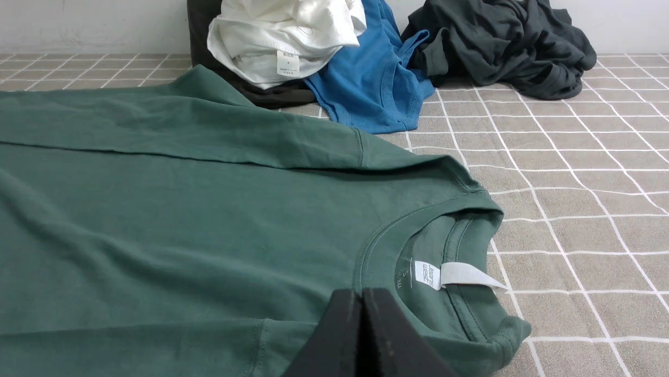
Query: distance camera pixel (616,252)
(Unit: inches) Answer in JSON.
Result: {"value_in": 13.8}
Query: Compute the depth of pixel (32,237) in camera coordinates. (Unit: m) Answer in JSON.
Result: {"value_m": 0.344}
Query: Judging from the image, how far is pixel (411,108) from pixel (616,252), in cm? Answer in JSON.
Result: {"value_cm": 27.3}
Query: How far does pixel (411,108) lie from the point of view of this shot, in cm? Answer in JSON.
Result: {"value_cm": 55.6}
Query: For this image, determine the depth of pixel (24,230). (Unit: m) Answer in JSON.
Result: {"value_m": 0.349}
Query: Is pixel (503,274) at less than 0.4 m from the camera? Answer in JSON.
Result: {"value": true}
